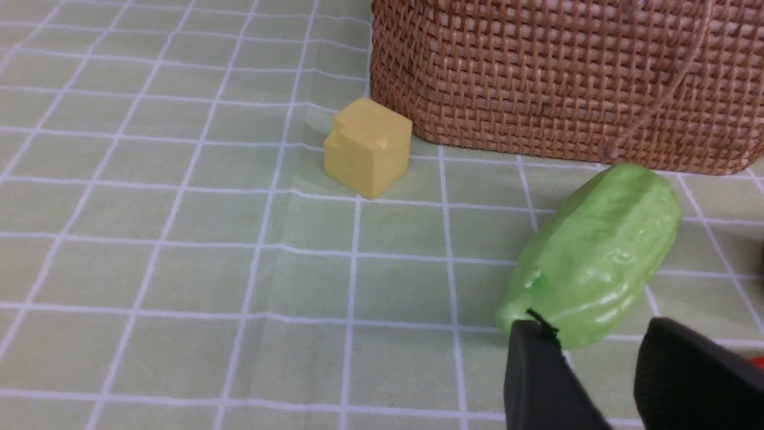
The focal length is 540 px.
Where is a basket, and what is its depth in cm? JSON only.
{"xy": [595, 81], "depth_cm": 29.0}
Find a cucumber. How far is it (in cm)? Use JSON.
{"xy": [590, 260], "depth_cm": 21.8}
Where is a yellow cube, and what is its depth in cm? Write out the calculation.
Position in the image: (367, 144)
Edges: (348, 187), (387, 109)
Apparent size = sqrt((387 - 348)^2 + (187 - 109)^2) = 87 px
True size ≈ 4.8 cm
Distance from the camera = focal length * true size / apparent size = 540 * 4.8 / 87 = 29.8 cm
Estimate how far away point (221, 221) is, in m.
0.277
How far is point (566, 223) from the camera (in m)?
0.231
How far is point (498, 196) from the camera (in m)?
0.305
